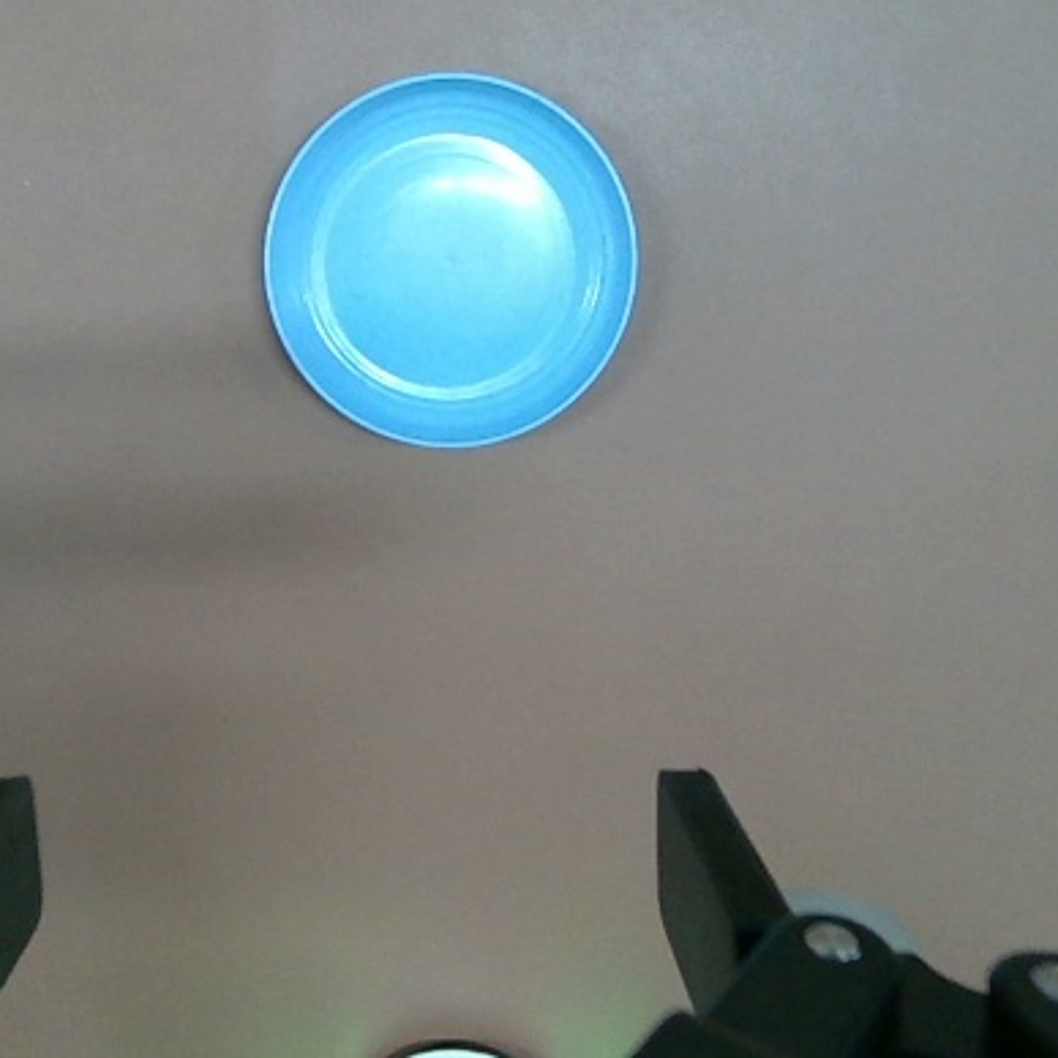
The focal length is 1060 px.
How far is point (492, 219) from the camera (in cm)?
57.0
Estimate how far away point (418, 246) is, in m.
0.57
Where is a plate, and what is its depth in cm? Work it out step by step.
Position in the image: (451, 227)
Opposite edges: (265, 260), (636, 260)
Size in the image = 636 − 265 = 371 px
Actual size ≈ 19.8 cm
Distance = focal length × actual size ÷ size in the image = 1060 × 19.8 ÷ 371 = 56.6 cm
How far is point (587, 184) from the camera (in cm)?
56.0
